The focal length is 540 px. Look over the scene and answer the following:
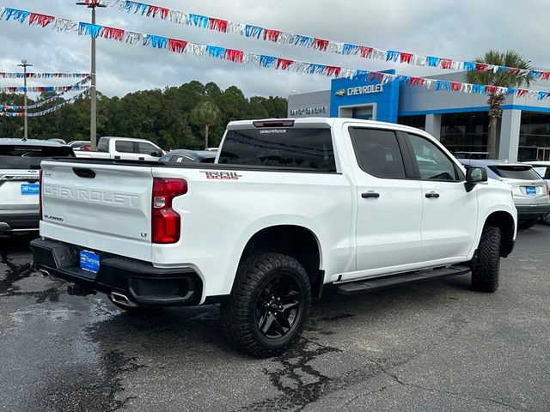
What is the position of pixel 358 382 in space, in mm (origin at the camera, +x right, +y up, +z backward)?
(588, -1240, -3783)

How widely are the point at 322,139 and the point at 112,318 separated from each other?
257cm

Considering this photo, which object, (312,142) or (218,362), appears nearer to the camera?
(218,362)

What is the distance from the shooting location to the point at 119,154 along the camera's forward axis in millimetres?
21719

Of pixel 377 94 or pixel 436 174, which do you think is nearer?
pixel 436 174

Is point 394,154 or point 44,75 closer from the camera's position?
point 394,154

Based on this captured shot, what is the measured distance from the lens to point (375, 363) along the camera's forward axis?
4.14 meters

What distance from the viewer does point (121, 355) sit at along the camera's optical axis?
164 inches

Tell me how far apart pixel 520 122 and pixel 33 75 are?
82.5 feet

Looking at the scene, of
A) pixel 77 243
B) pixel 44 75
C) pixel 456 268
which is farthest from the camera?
pixel 44 75

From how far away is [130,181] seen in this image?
3682 millimetres

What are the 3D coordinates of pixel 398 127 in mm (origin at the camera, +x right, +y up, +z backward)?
(1219, 777, -5324)

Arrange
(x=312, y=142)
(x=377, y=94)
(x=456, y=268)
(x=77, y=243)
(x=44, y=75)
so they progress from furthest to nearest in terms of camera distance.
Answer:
(x=377, y=94)
(x=44, y=75)
(x=456, y=268)
(x=312, y=142)
(x=77, y=243)

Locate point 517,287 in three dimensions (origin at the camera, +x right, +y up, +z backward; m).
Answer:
(3.06, -1.02, -6.79)

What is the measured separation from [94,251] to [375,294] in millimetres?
3392

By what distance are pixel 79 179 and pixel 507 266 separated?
6.48 meters

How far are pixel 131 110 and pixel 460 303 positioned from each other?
73.0m

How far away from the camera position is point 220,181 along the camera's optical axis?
3.70 metres

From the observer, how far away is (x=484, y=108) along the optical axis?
30.0 meters

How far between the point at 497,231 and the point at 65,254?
476cm

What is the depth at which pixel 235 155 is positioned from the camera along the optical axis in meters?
5.55

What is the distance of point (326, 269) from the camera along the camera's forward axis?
4.50 metres

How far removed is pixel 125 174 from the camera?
3703 millimetres
